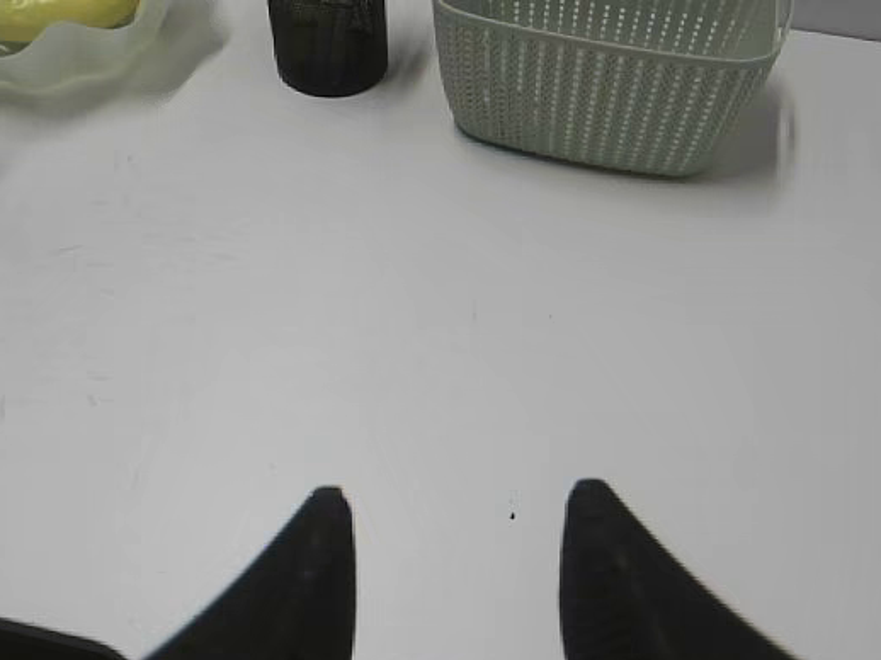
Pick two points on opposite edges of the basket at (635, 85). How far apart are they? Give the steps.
Real size ≈ 17.9 cm
Opposite edges: (444, 88), (757, 88)
Size in the image = 757 − 444 = 313 px
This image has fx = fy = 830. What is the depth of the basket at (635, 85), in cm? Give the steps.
Depth = focal length × real size ÷ size in the image = 830 × 17.9 ÷ 313 = 47.5 cm
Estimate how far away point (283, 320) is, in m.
0.432
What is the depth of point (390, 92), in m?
0.557
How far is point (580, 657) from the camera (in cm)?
10.9
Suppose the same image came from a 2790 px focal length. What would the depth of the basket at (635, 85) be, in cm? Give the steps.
Depth = focal length × real size ÷ size in the image = 2790 × 17.9 ÷ 313 = 159.6 cm
